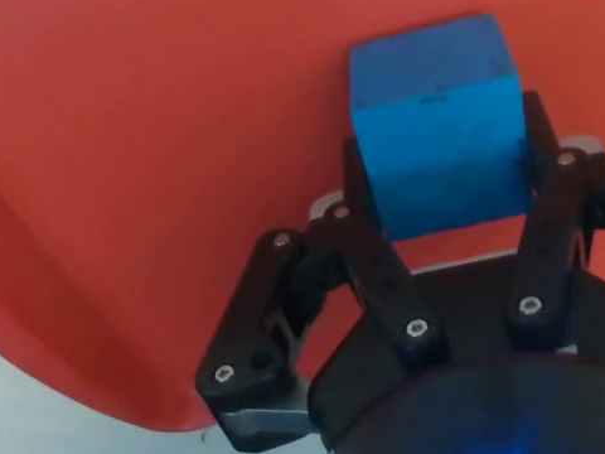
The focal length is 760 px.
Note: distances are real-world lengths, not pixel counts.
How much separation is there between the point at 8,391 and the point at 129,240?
12.3 centimetres

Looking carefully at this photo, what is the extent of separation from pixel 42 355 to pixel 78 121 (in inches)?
3.99

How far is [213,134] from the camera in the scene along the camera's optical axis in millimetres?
288

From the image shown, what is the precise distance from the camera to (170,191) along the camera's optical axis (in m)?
0.305

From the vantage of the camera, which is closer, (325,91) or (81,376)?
(325,91)

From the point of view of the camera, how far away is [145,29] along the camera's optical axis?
0.263 metres

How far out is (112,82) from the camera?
27.5cm

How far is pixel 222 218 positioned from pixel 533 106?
0.453 ft

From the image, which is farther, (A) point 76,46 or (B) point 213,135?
(B) point 213,135

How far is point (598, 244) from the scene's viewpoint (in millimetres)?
324

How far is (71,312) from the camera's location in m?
0.327

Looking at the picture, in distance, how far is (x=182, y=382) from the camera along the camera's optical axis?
0.374 m

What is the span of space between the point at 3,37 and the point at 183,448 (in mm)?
236

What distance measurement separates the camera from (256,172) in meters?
0.300

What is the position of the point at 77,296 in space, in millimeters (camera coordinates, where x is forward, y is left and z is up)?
(329, 95, -30)

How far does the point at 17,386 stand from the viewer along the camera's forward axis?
1.248ft

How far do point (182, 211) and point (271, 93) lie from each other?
2.54 inches

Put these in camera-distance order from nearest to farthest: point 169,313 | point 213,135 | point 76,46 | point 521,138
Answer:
point 521,138 < point 76,46 < point 213,135 < point 169,313

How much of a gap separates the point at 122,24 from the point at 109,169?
0.195ft

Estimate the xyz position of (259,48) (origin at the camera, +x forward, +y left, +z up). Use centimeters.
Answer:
(26.7, 1.5, 6.1)

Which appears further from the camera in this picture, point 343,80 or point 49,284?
point 49,284

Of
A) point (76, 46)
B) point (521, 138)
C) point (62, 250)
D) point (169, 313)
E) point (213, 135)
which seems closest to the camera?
point (521, 138)

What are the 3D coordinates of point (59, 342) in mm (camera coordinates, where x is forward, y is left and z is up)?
(323, 100, -48)
